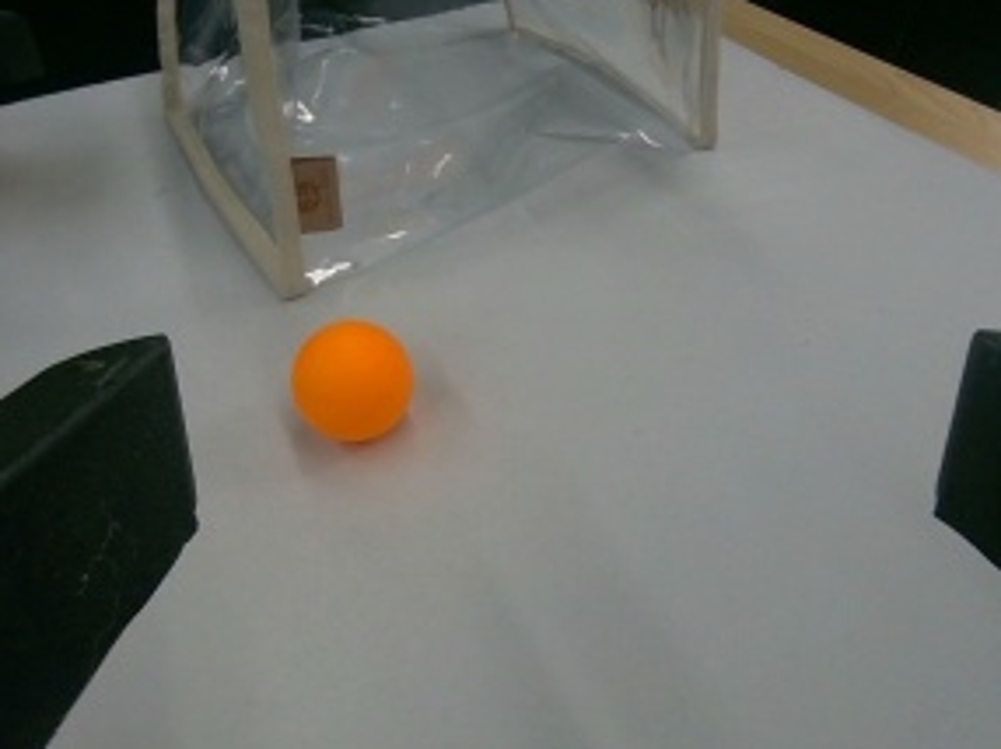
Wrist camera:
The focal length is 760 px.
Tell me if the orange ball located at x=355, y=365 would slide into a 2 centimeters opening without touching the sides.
no
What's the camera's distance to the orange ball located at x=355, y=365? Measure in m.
0.241
